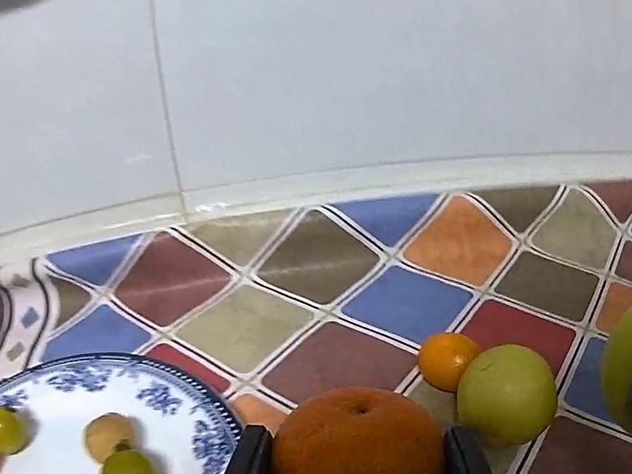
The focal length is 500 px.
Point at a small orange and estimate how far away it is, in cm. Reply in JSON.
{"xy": [446, 359], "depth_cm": 25.6}
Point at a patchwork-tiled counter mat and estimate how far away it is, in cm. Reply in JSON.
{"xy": [347, 328], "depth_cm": 31.3}
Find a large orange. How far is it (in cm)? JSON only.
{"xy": [359, 466], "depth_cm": 9.8}
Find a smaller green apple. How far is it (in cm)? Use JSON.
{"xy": [506, 395], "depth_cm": 21.6}
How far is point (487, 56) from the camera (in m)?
0.33
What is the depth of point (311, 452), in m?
0.10
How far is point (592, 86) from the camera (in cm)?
36.4
